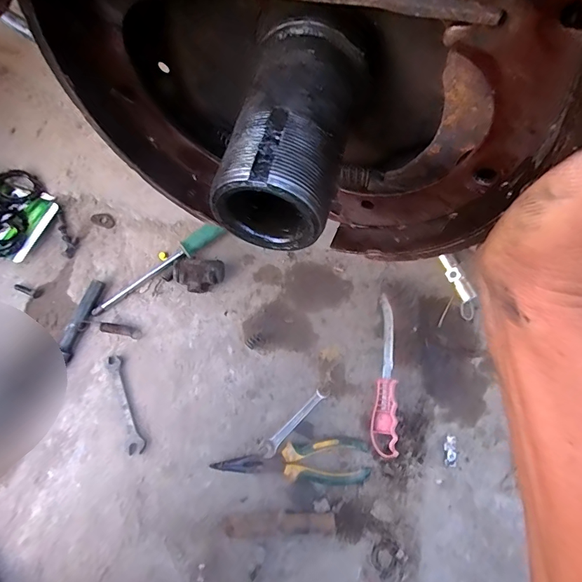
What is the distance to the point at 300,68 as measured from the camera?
0.491 ft

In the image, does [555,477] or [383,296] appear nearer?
[555,477]

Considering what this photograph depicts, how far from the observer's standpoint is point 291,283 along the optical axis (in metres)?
0.59

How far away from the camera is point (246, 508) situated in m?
0.49

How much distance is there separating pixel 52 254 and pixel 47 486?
0.32 m

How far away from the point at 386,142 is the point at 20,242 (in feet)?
1.90

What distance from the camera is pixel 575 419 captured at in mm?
151

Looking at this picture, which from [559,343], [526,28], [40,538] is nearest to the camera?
[526,28]

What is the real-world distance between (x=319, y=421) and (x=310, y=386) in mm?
47

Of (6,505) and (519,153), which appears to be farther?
(6,505)

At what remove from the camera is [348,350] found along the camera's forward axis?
1.832 feet

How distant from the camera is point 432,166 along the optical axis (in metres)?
0.20

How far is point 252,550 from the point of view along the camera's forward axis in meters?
0.47

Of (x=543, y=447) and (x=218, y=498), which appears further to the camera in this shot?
(x=218, y=498)

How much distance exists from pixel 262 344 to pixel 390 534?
0.28 meters

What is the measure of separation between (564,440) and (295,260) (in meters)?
0.47

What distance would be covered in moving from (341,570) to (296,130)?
0.52 metres

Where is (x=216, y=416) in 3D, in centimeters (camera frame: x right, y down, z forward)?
(-9.8, 16.5, 52.3)

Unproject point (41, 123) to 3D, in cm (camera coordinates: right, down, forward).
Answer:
(-42.5, -28.4, 67.6)

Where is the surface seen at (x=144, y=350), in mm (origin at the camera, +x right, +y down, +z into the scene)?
(-205, 83, 557)

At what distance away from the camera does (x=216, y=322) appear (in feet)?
1.86

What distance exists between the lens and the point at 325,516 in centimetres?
47.8

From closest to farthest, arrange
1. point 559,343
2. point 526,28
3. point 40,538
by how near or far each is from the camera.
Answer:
point 526,28
point 559,343
point 40,538
